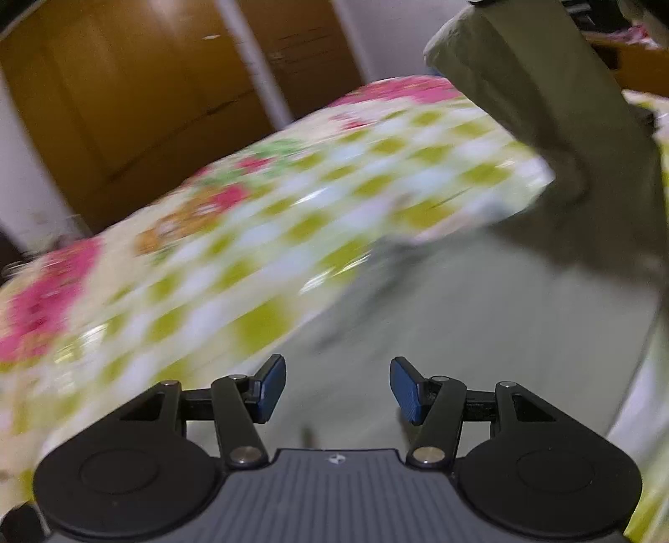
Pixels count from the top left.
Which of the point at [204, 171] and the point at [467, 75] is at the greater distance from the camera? The point at [204, 171]
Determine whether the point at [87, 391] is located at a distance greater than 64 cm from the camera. No
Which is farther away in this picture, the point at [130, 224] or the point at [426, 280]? The point at [130, 224]
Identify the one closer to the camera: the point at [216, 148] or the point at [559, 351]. The point at [559, 351]
